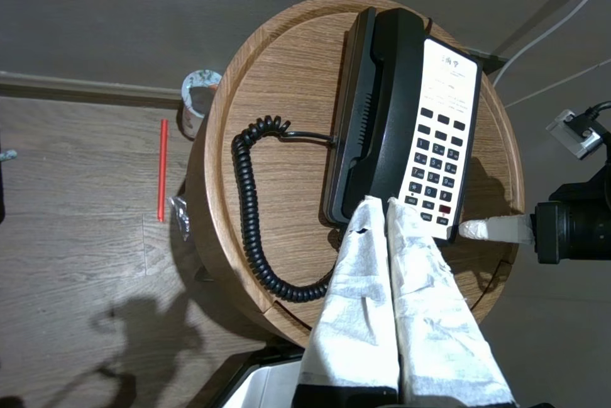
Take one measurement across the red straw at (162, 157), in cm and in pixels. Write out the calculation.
True span ≈ 23.6 cm
Opposite edges: (160, 221), (164, 119)
Apparent span = sqrt((164 - 160)^2 + (221 - 119)^2) = 102 px
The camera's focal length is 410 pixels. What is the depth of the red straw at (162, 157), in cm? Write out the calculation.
Distance = focal length * true span / apparent span = 410 * 23.6 / 102 = 94.9 cm
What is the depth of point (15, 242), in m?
0.764
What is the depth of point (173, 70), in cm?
78.7
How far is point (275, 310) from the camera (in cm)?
38.2
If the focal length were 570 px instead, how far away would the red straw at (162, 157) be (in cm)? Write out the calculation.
Distance = focal length * true span / apparent span = 570 * 23.6 / 102 = 131.9 cm
